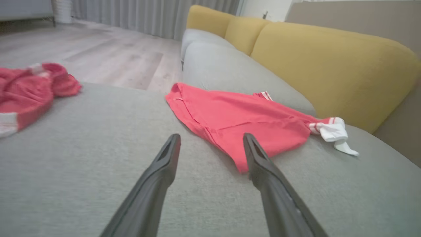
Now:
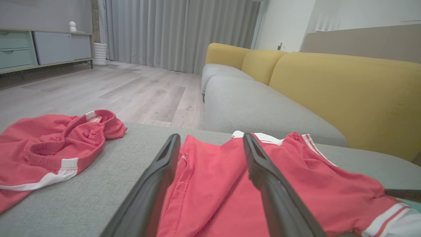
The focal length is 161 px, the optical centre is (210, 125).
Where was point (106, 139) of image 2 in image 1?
[56, 96]
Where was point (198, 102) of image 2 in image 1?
[177, 71]
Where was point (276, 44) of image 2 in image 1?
[262, 12]
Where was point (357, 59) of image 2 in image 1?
[336, 32]
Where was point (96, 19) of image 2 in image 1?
out of view
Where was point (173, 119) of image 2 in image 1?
[149, 87]
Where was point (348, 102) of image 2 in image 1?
[322, 75]
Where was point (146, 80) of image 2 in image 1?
[118, 43]
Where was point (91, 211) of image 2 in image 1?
[31, 167]
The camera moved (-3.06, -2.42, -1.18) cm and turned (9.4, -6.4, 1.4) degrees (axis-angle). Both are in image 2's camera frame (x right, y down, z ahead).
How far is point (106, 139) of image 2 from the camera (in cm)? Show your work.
Match in image 1: (56, 96)
Lens distortion: too large to triangulate
Estimated depth ~ 31.6 cm
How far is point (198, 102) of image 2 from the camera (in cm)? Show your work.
Match in image 1: (177, 71)
Lens distortion: small
Without the rotation = (177, 71) rotated by (-9.4, 6.4, -1.4) degrees = (195, 100)
Shift in x = 195 - 198 = -3 px, too small to triangulate
Estimated depth ~ 179.0 cm
